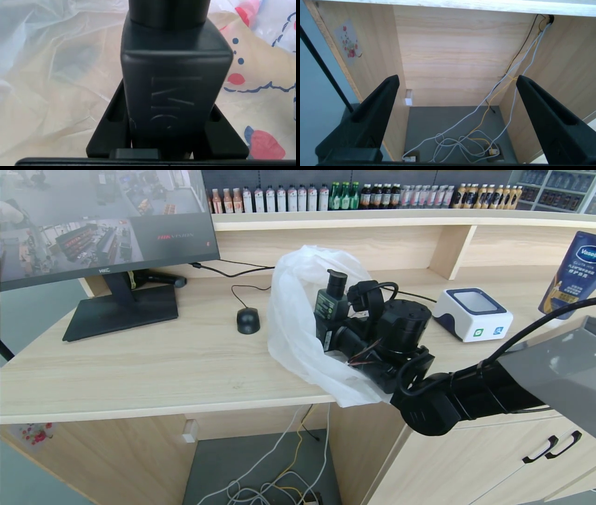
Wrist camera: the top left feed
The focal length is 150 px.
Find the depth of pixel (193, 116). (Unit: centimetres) 6.5
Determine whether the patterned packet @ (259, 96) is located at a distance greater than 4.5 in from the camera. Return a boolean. True
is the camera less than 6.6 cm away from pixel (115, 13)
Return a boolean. False
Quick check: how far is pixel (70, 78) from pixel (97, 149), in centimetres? 10.0
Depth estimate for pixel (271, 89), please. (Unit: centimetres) 14.6
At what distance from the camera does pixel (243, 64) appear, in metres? 0.166
